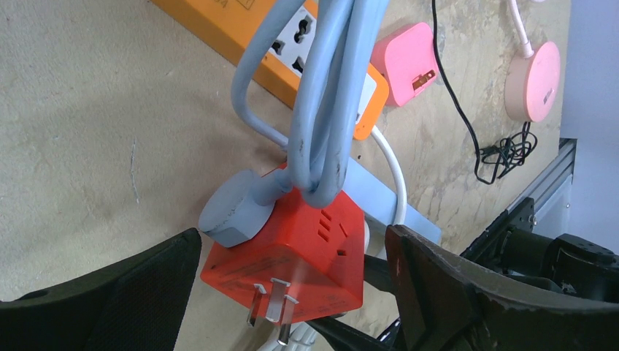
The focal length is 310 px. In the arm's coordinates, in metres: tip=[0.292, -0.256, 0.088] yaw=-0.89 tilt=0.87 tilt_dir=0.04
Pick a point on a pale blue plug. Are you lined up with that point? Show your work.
Pale blue plug: pixel (233, 213)
Spot straight below the gripper: (297, 229)
Offset right in the image ≈ -0.030 m
Offset up in the image ≈ 0.013 m
Image right, in the arm's axes = (cos(yaw), sin(yaw)) = (cos(-0.89), sin(-0.89)) = (0.629, -0.777)
Image up, in the arm's axes = (-sin(yaw), cos(yaw)) = (0.777, 0.629)
Move = offset right * image right + offset up * image up = -0.030 * (0.629, -0.777) + 0.013 * (0.777, 0.629) = (-0.009, 0.031) m
Goal = tip + move = (0.292, -0.256) + (-0.009, 0.031) = (0.283, -0.225) m
Distance to move = sqrt((-0.009)^2 + 0.031^2) = 0.032 m
Lined up (within 0.02 m)? 0.032 >= 0.02, so no
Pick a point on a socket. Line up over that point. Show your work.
Socket: pixel (292, 252)
Spot straight below the gripper: (297, 229)
Offset right in the image ≈ -0.015 m
Offset up in the image ≈ -0.001 m
Image right, in the arm's axes = (cos(yaw), sin(yaw)) = (cos(-0.89), sin(-0.89)) = (0.629, -0.777)
Image up, in the arm's axes = (-sin(yaw), cos(yaw)) = (0.777, 0.629)
Move = offset right * image right + offset up * image up = -0.015 * (0.629, -0.777) + (-0.001) * (0.777, 0.629) = (-0.010, 0.011) m
Goal = tip + move = (0.292, -0.256) + (-0.010, 0.011) = (0.282, -0.245) m
Distance to move = sqrt((-0.010)^2 + 0.011^2) = 0.015 m
Lined up already (within 0.02 m)? 0.015 < 0.02, so yes
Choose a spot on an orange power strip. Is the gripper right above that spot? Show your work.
Orange power strip: pixel (219, 22)
Spot straight below the gripper: (297, 229)
Offset right in the image ≈ -0.019 m
Offset up in the image ≈ 0.098 m
Image right, in the arm's axes = (cos(yaw), sin(yaw)) = (cos(-0.89), sin(-0.89)) = (0.629, -0.777)
Image up, in the arm's axes = (-sin(yaw), cos(yaw)) = (0.777, 0.629)
Move = offset right * image right + offset up * image up = -0.019 * (0.629, -0.777) + 0.098 * (0.777, 0.629) = (0.064, 0.076) m
Goal = tip + move = (0.292, -0.256) + (0.064, 0.076) = (0.356, -0.180) m
Distance to move = sqrt(0.064^2 + 0.076^2) = 0.099 m
Lined up (within 0.02 m)? 0.099 >= 0.02, so no
